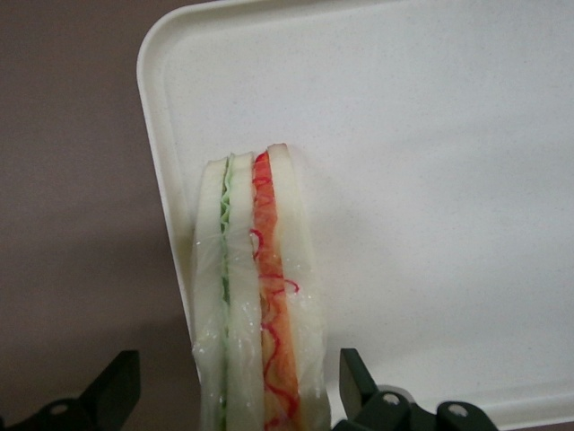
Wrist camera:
- How far would I have to move to get from the point at (21, 321) to the point at (348, 312) in a straight line?
1. 8.0 inches
2. 12.2 inches
- 1
- What's the range from the camera to the point at (188, 411)?
1. 19.2 inches
2. 8.8 inches
3. 4.0 inches
4. 1.8 inches
- 2
- From the camera, how far is the point at (550, 351)?
1. 8.5 inches
2. 5.5 inches
3. 3.6 inches
4. 2.3 inches
- 1
- At what distance from the camera does the point at (21, 321) appear?
1. 29.9 inches
2. 15.9 inches
3. 8.5 inches
4. 56.0 inches
- 3
- How far is the point at (502, 224) from where the picture was taken?
1. 4.7 inches
2. 8.1 inches
- 2
